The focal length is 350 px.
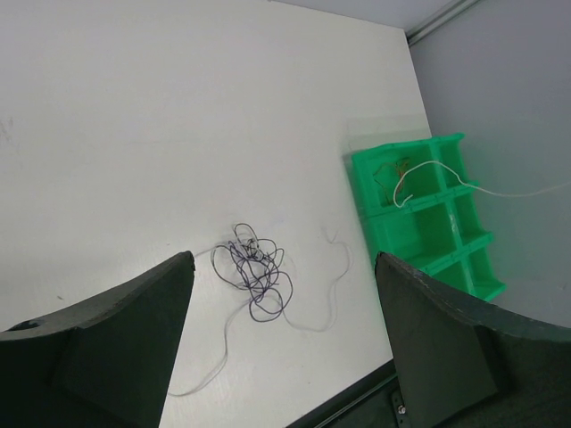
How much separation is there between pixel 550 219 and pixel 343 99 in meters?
0.506

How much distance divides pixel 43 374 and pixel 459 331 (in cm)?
8.2

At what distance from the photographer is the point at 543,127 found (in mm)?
710

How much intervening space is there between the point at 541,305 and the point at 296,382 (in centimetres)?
60.8

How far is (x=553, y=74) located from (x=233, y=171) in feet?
2.167

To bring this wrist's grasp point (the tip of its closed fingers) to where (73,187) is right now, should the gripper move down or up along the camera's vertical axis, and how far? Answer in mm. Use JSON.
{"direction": "up", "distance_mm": 55}

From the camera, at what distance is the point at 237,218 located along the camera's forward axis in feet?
1.714

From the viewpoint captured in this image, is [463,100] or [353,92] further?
[463,100]

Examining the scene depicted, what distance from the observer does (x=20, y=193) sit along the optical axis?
14.98 inches

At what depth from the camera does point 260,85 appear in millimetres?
581

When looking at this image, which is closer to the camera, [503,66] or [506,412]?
[506,412]

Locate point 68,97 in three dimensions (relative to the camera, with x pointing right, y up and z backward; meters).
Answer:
(-0.266, 0.148, -0.420)

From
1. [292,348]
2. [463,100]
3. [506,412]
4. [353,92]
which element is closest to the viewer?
[506,412]

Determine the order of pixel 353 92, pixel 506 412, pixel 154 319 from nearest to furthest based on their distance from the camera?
pixel 506 412 → pixel 154 319 → pixel 353 92

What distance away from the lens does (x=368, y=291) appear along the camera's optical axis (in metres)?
0.650

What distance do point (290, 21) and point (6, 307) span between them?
2.003 feet

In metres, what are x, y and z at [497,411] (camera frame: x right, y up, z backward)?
(0.040, -0.037, -0.067)

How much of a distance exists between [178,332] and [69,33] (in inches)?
18.38

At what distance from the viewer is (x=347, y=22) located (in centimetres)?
73.0

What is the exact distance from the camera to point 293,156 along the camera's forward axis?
59.8 centimetres

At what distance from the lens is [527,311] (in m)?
0.801

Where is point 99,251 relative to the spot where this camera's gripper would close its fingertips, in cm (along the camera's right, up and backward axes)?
(-22.3, -2.1, -26.5)

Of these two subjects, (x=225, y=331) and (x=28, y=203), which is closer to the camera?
(x=28, y=203)

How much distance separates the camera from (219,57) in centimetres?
54.4

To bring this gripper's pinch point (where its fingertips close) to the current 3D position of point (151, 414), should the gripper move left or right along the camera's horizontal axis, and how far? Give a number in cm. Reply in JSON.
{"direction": "left", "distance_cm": 3.9}

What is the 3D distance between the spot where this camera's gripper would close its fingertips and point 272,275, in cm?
39.9

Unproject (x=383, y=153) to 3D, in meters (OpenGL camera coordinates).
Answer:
(0.180, 0.124, -0.661)
